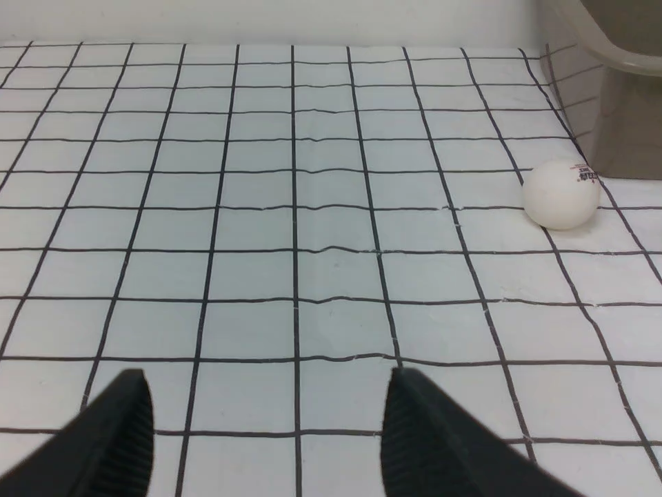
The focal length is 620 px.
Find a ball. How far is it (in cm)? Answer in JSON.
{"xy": [563, 187], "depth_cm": 33.9}
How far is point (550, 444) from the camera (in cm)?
26.0
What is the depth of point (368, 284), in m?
0.33
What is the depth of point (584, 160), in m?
0.41
